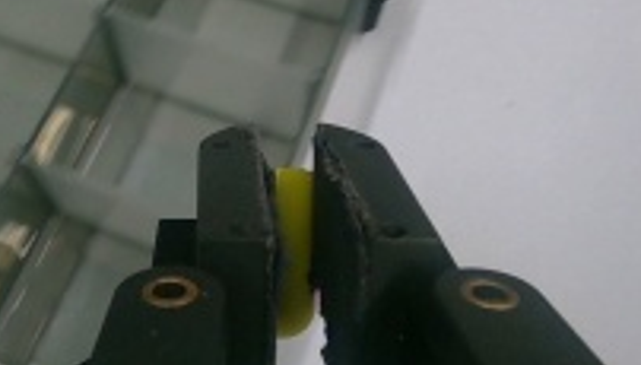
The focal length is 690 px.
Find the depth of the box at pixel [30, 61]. approximately 8.7 inches
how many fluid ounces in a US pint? There are 16 US fluid ounces in a US pint.
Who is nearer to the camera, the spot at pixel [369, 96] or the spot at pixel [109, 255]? the spot at pixel [109, 255]
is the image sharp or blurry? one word Blurry
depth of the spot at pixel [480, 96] approximately 9.5 inches
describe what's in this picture A black two-finger gripper holds a small yellow object over a white surface, with a greyish divided tray or box at the left.
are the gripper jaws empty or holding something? They're holding something, pinched between the two jaws.
